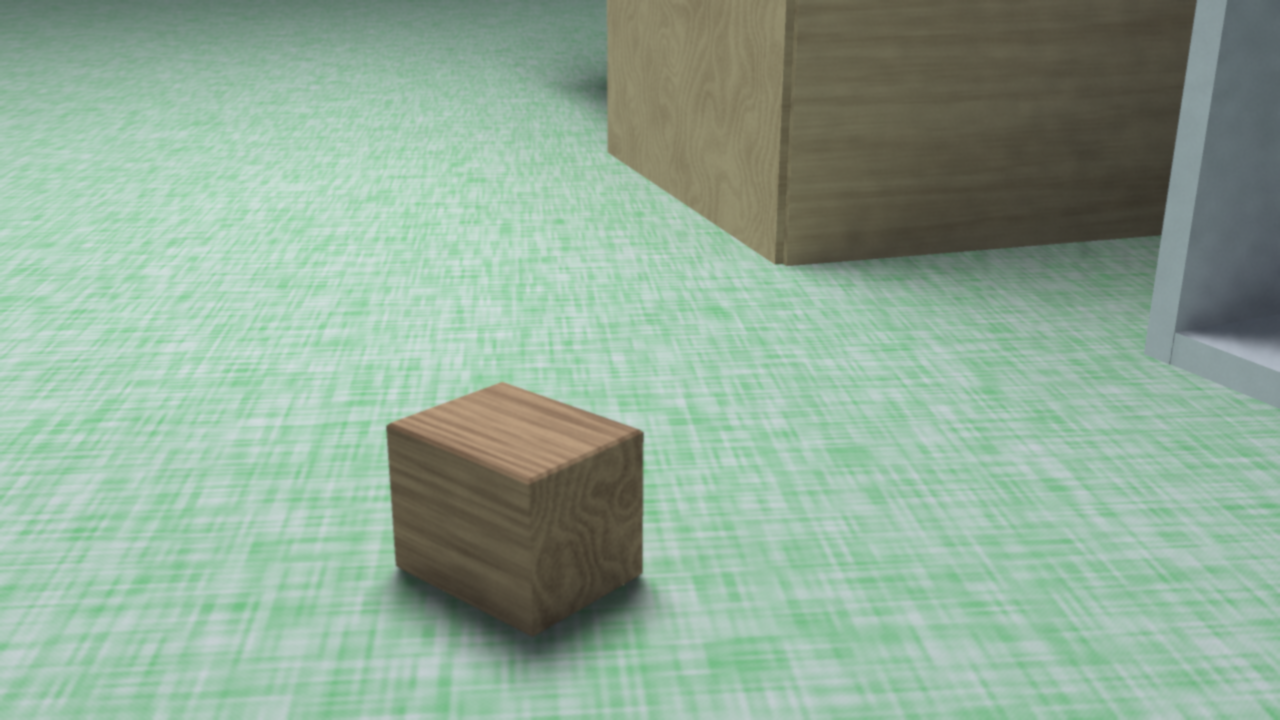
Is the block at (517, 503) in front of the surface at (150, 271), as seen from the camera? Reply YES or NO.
YES
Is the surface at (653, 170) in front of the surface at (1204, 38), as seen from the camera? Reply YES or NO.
NO
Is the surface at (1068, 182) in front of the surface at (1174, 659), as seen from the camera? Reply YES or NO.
NO
